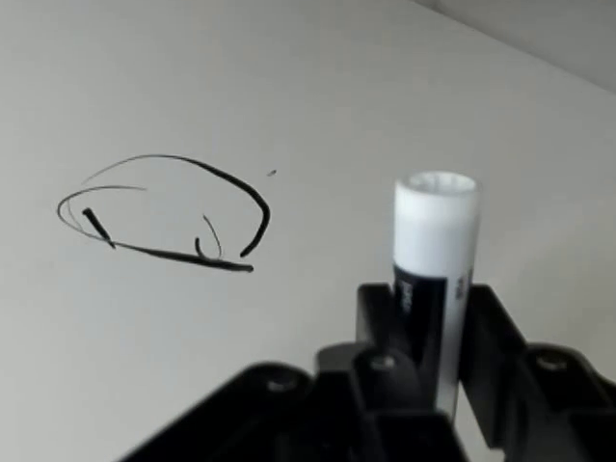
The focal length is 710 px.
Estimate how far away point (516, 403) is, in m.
0.128
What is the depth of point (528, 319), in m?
0.332
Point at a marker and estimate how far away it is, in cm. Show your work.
Location: (437, 194)
Edge pixels: (423, 368), (439, 172)
Size in pixels = sqrt((439 - 423)^2 + (368 - 172)^2) = 197 px
Physical size ≈ 4.3 cm
Distance = focal length * physical size / size in pixels = 710 * 4.3 / 197 = 15.5 cm
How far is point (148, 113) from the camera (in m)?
0.394
